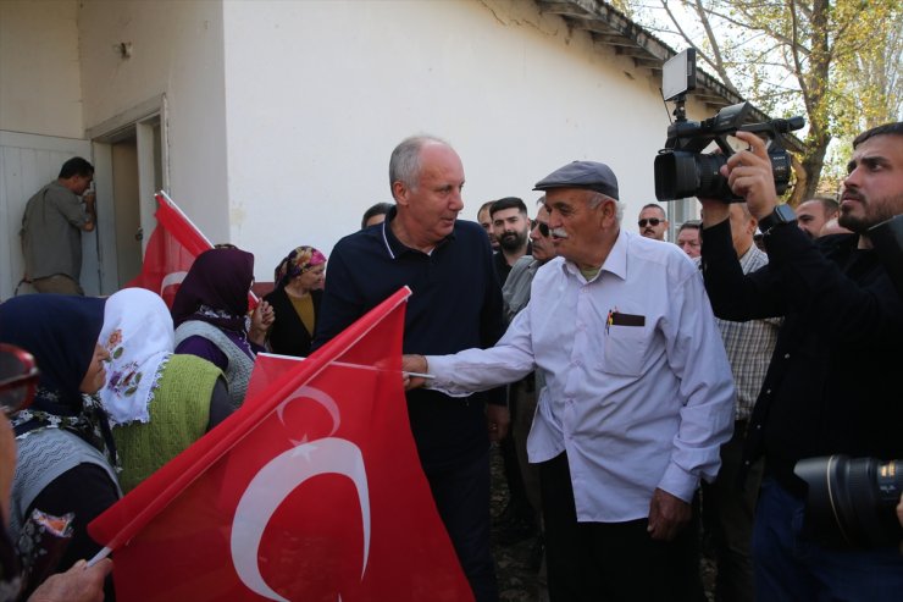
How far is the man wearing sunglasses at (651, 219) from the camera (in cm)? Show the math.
Endpoints: (653, 203), (653, 239)
True size ≈ 30.5 cm
Size in the image = 239 − 203 = 36 px
Focal length ≈ 650 px
Depth = focal length × true size ÷ size in the image = 650 × 30.5 ÷ 36 = 550.7 cm
